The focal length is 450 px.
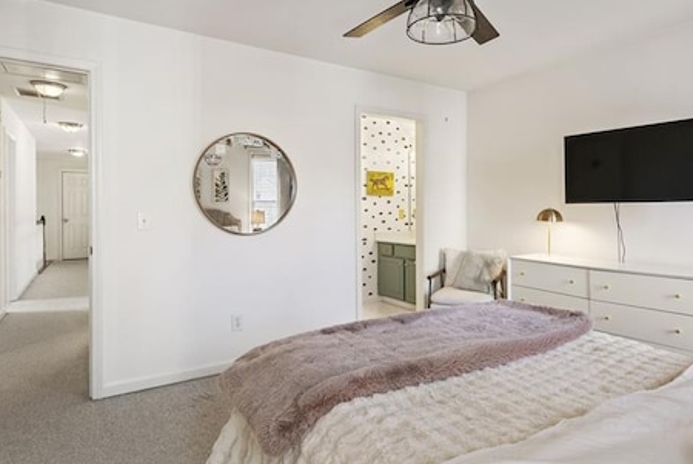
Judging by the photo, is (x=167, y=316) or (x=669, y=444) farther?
(x=167, y=316)

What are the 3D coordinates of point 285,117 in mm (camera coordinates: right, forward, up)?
(-470, 3618, 921)

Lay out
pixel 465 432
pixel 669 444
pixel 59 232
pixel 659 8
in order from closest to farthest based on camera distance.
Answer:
pixel 669 444, pixel 465 432, pixel 659 8, pixel 59 232

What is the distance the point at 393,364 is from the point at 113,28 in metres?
2.86

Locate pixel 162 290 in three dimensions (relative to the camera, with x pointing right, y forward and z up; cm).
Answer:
(-125, 324, -40)

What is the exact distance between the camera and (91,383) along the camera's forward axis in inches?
120

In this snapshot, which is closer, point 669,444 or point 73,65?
point 669,444

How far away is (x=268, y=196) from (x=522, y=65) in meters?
2.44

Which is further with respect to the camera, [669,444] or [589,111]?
[589,111]

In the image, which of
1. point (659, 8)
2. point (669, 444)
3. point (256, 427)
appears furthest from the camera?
point (659, 8)

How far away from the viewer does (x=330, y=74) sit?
378cm

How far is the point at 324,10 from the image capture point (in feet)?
9.10

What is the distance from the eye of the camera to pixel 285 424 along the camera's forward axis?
1.29 meters

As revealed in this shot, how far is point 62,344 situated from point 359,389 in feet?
12.6

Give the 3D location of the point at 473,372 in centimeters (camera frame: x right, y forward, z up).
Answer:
(45, 154, -49)

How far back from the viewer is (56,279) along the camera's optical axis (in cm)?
794

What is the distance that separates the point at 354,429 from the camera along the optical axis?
1197 mm

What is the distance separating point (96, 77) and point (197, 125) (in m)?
0.65

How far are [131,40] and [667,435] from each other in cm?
346

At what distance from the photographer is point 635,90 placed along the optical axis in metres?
3.07

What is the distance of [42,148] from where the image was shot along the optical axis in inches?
377

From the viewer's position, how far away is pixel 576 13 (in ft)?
8.76

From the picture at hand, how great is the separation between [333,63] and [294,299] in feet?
6.55
